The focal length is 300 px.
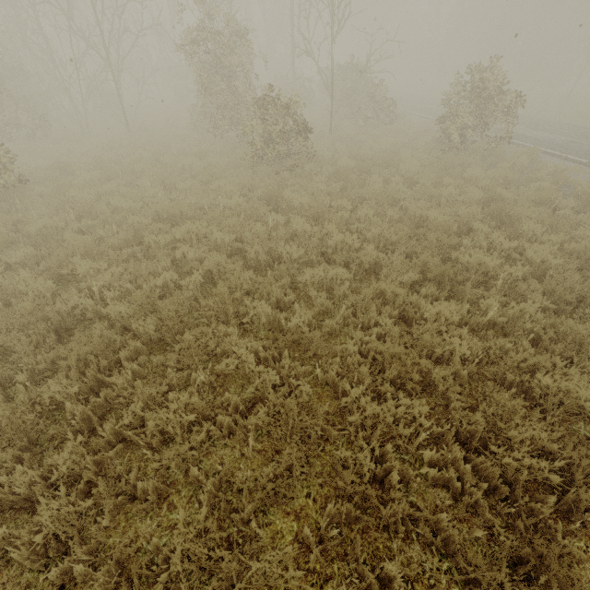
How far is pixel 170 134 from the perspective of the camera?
1539 cm

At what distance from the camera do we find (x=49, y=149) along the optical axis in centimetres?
1286

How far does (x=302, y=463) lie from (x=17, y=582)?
2711 millimetres

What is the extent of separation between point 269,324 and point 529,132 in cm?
1865

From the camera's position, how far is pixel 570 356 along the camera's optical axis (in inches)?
167

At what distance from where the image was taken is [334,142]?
14.6 meters

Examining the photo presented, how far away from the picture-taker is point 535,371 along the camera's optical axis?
401 cm

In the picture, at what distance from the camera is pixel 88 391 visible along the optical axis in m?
3.92

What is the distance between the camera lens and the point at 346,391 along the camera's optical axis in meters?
3.94

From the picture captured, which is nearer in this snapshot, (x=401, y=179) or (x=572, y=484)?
(x=572, y=484)

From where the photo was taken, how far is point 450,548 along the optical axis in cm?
272

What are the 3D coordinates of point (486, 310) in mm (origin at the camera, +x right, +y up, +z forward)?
(3285, -261, 5066)

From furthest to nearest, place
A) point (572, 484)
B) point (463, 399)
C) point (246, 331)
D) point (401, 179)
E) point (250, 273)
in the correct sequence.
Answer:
point (401, 179) > point (250, 273) > point (246, 331) > point (463, 399) > point (572, 484)

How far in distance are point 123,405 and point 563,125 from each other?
79.1 ft

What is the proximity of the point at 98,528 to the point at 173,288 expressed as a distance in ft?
12.6

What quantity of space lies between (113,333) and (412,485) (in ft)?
15.3

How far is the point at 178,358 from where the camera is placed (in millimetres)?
4383

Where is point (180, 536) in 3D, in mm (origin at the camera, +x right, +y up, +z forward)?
(-942, -1985, 2420)

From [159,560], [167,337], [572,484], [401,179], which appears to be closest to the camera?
[159,560]

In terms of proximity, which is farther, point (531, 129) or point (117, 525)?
point (531, 129)

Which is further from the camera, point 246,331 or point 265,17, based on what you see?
point 265,17

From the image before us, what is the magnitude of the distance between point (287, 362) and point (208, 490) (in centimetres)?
171
